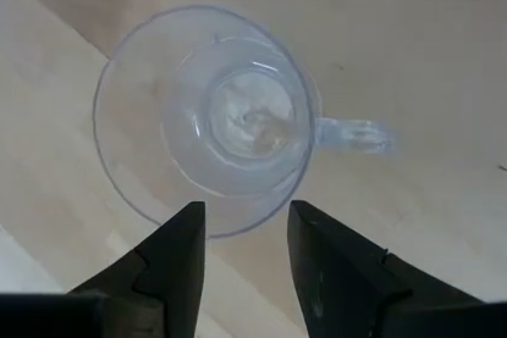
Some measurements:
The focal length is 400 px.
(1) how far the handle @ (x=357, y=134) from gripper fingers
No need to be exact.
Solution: Looks like 10 centimetres.
